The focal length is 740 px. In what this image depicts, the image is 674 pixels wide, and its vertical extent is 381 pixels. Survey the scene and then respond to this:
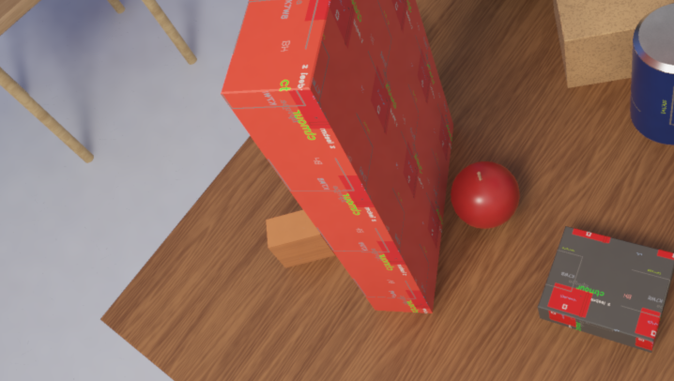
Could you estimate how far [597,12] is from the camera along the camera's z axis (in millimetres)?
663

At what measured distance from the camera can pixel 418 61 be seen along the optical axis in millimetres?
597

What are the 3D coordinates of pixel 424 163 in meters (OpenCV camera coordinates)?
(0.074, -0.022, 0.617)

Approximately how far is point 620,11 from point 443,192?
0.23 m

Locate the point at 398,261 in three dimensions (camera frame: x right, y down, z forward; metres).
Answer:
(0.046, 0.053, 0.555)

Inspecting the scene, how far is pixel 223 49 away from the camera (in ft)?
6.58

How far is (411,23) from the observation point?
577mm

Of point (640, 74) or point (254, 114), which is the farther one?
point (640, 74)

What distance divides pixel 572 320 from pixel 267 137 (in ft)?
1.00

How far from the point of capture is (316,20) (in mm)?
402

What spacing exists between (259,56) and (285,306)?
0.34 m

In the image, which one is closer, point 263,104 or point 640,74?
point 263,104

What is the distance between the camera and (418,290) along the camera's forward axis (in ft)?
1.97

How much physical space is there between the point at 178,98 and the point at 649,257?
1.56 meters

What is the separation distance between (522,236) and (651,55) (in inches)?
7.30

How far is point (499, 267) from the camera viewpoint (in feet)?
2.12

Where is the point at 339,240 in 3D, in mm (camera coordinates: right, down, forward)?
(2, 37, 540)

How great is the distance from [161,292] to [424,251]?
0.929ft

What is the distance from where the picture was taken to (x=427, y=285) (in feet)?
2.05

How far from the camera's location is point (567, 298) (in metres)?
0.58
